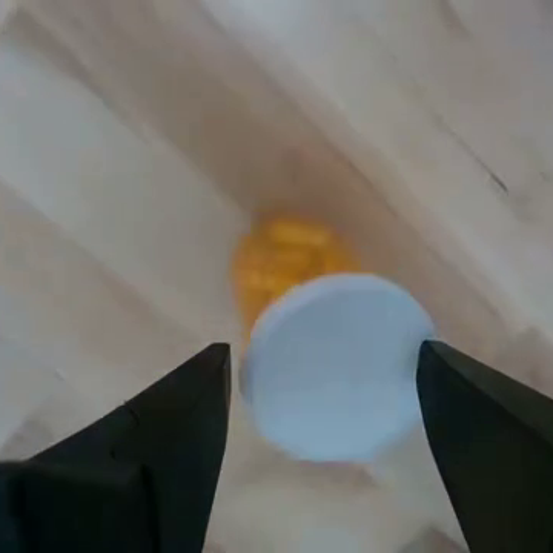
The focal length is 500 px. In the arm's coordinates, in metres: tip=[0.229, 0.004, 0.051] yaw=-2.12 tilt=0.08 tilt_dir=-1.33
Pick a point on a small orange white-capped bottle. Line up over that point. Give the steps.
Small orange white-capped bottle: pixel (329, 346)
Going straight down, the gripper lands at: (328, 363)
Offset right in the image ≈ 0.000 m
Offset up in the image ≈ 0.004 m
Image right, in the arm's axes = (cos(yaw), sin(yaw)) = (cos(-2.12), sin(-2.12)) = (-0.522, -0.853)
Image up, in the arm's axes = (-sin(yaw), cos(yaw)) = (0.853, -0.522)
Move = offset right * image right + offset up * image up = 0.000 * (-0.522, -0.853) + 0.004 * (0.853, -0.522) = (0.003, -0.002) m
Target = tip + move = (0.229, 0.004) + (0.003, -0.002) = (0.232, 0.002) m
Distance to move = sqrt(0.003^2 + (-0.002)^2) = 0.004 m
Already lined up (within 0.02 m)? 0.004 < 0.02, so yes
